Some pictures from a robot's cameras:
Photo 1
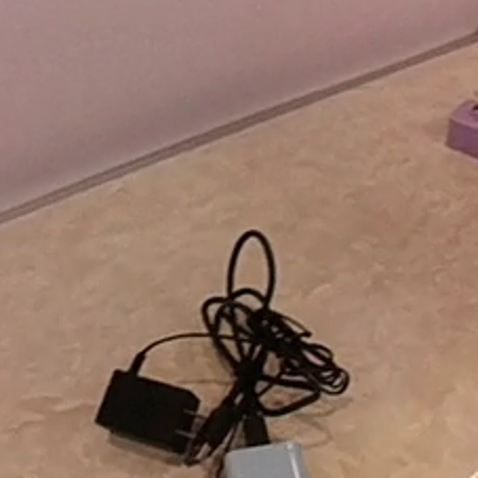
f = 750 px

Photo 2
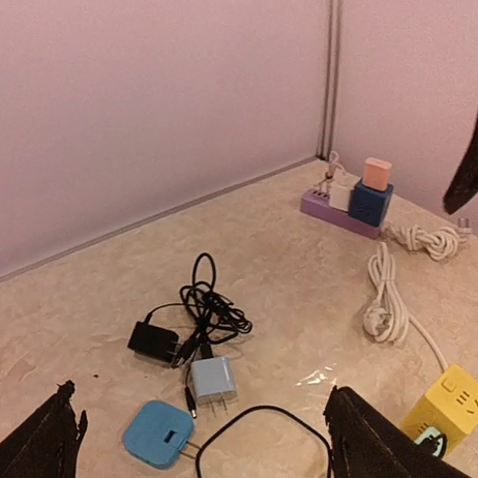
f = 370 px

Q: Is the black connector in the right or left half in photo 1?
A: left
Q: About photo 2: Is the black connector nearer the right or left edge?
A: left
